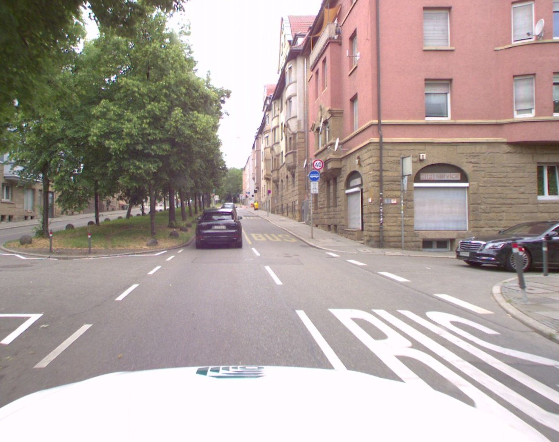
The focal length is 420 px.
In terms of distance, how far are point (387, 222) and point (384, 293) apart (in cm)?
1118

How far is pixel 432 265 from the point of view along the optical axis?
13157mm

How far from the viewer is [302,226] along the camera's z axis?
3148 cm

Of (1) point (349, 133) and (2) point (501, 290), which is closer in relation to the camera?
(2) point (501, 290)

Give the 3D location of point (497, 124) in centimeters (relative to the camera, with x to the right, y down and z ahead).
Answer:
(952, -425, 1985)

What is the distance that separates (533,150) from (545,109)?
177 centimetres

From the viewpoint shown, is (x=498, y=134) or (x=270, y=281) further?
(x=498, y=134)

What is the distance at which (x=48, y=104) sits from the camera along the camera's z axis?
189 inches

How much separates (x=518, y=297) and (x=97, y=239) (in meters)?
15.4

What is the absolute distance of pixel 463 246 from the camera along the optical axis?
1329cm

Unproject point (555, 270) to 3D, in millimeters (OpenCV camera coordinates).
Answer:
(7866, 1395, 13295)

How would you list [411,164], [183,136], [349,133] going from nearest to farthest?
[183,136] < [411,164] < [349,133]

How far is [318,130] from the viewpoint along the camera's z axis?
27.3 meters

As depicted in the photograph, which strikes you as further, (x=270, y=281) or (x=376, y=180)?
(x=376, y=180)

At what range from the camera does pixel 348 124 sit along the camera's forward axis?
22604 mm

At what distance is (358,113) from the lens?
69.2 feet

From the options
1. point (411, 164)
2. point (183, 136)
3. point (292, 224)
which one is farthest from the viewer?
point (292, 224)

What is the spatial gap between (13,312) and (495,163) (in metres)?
19.6

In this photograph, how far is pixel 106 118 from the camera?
53.9 feet

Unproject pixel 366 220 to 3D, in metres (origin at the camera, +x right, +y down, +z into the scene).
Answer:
(3.84, -0.05, 19.86)

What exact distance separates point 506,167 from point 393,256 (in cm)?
731

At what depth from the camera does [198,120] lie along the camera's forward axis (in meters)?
17.1

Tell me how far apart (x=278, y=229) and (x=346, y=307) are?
23.3m
